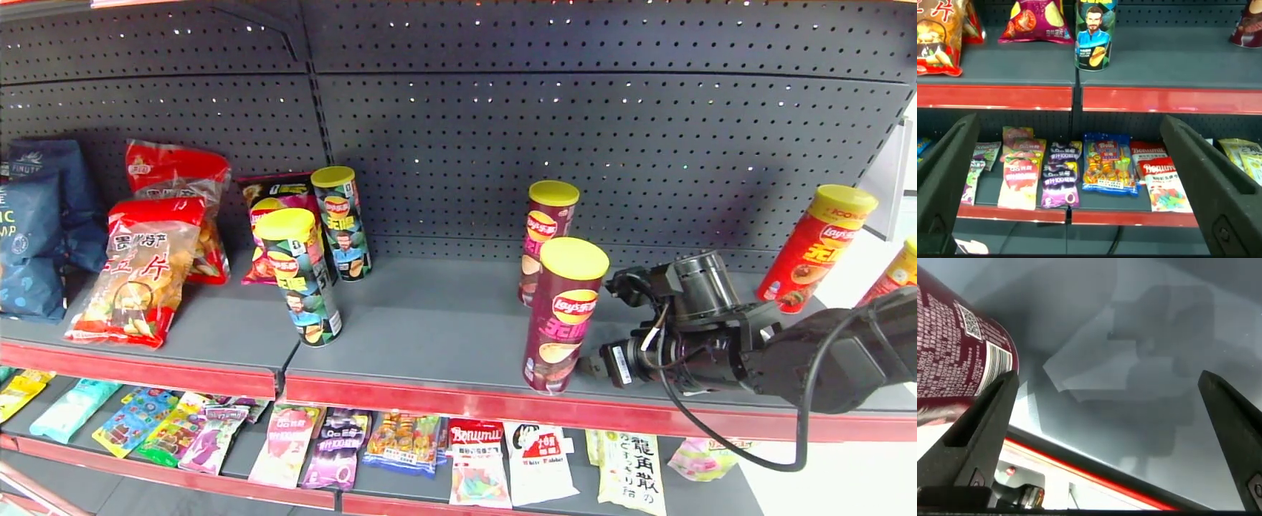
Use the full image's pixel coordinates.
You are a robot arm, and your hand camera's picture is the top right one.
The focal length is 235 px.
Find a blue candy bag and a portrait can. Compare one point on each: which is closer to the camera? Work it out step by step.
Blue candy bag: at (1110, 164), depth ≈ 74.1 cm
Portrait can: at (1096, 39), depth ≈ 39.2 cm
Depths: 39.2 < 74.1
Answer: portrait can
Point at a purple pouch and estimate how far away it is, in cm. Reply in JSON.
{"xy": [1060, 182], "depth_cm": 71.6}
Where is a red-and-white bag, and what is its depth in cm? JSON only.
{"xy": [1159, 172], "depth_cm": 72.0}
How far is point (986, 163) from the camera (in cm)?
77.2
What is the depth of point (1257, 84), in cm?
37.9
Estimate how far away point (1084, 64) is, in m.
0.424
